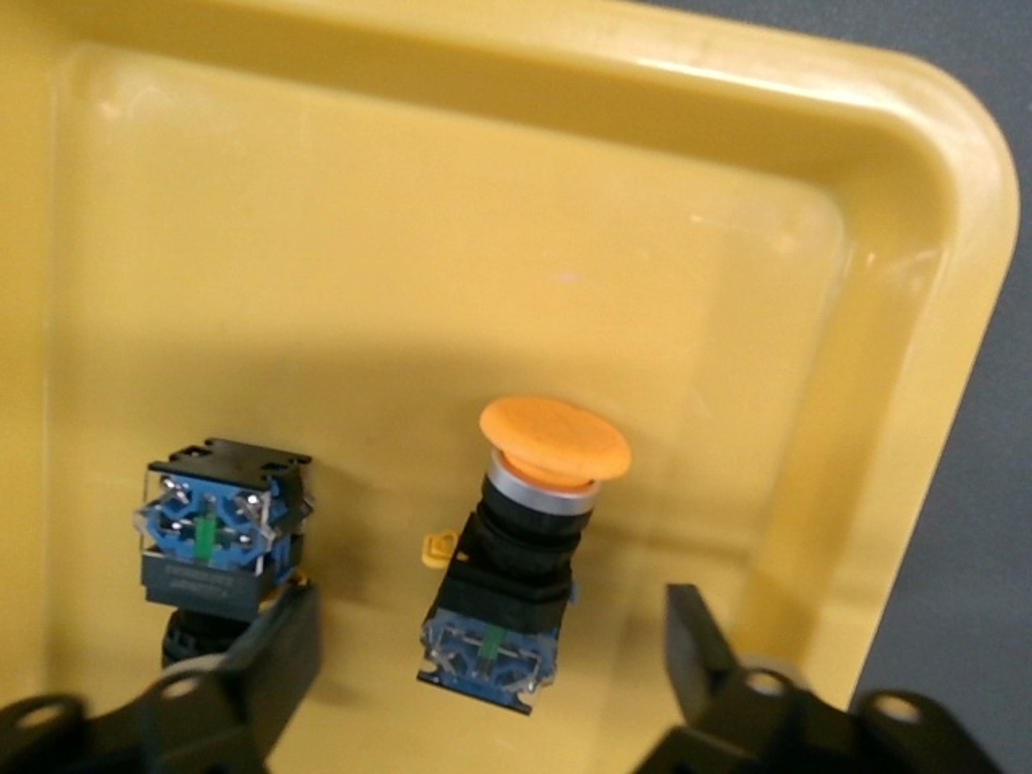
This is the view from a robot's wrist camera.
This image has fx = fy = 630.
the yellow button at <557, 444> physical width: 3.8 centimeters
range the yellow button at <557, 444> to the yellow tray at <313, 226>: 9.0 centimeters
